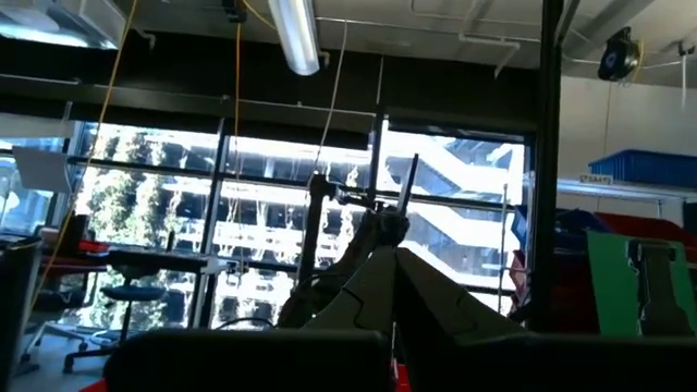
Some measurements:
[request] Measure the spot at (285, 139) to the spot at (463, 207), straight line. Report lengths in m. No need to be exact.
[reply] 1.82 metres
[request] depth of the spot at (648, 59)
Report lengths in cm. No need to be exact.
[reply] 280 centimetres
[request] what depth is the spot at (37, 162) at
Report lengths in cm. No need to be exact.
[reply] 319 centimetres
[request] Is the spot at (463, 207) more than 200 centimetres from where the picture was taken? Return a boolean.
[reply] true
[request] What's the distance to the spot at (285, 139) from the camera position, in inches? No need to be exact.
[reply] 133 inches
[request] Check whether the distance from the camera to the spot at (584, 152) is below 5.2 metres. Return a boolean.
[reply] true
